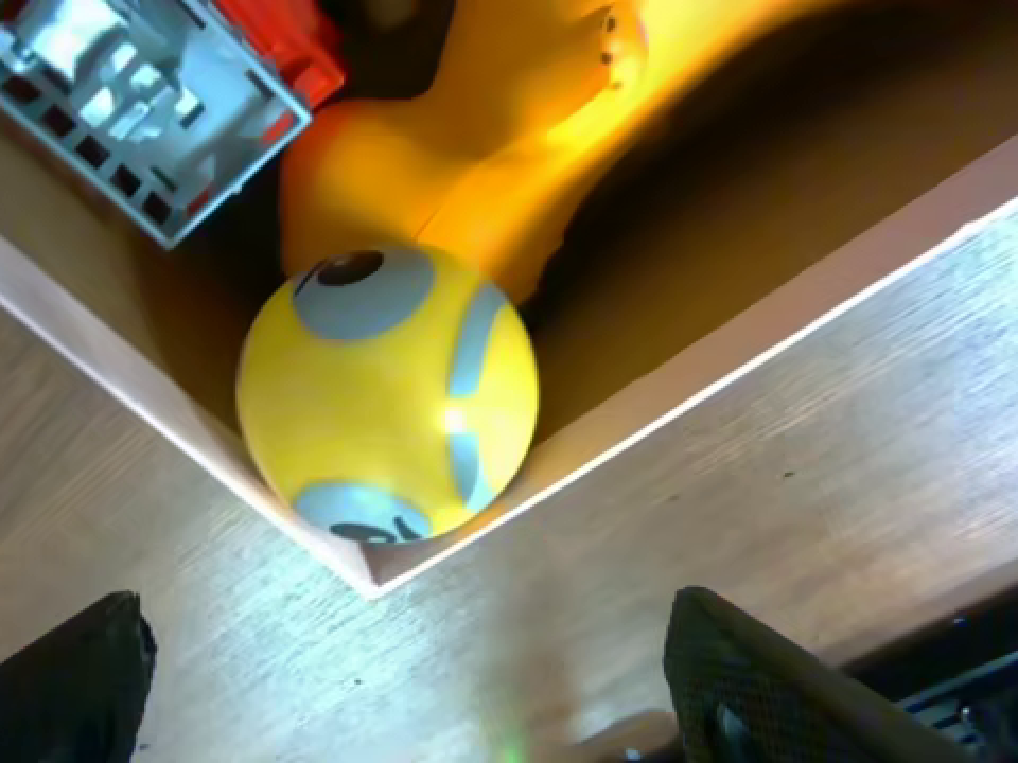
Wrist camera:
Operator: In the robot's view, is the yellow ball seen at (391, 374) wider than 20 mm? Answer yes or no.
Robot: Yes
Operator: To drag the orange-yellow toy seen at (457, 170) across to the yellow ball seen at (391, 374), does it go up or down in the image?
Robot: Down
